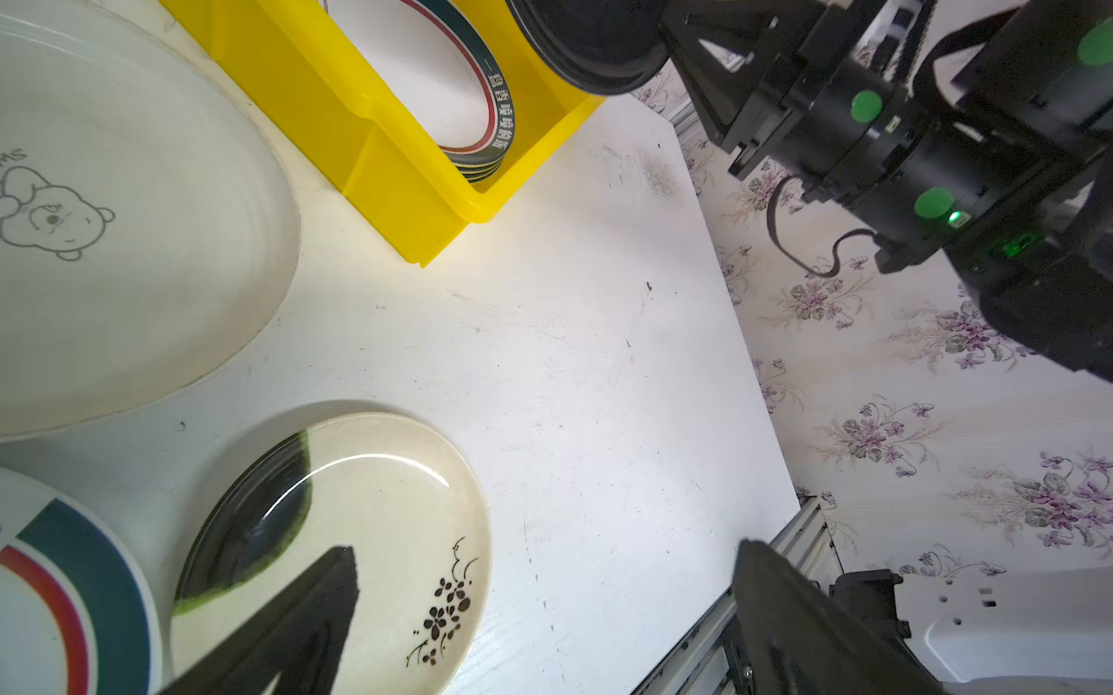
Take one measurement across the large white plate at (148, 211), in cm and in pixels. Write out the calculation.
Physical size ≈ 17.7 cm
Edge pixels: (149, 37), (149, 401)
Apparent size = 401 - 37 = 364 px
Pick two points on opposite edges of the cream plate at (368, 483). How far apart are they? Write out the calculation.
Physical size ≈ 15.1 cm
Edge pixels: (200, 533), (489, 570)
Apparent size = √((489 - 200)² + (570 - 533)²) = 291 px
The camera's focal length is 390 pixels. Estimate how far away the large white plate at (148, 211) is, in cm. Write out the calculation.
Distance = focal length · physical size / apparent size = 390 · 17.7 / 364 = 19.0 cm
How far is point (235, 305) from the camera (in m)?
0.21
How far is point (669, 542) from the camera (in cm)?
39.7
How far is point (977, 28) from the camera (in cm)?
20.4
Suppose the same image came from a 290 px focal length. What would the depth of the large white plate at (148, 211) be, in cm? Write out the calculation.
Distance = focal length · physical size / apparent size = 290 · 17.7 / 364 = 14.1 cm
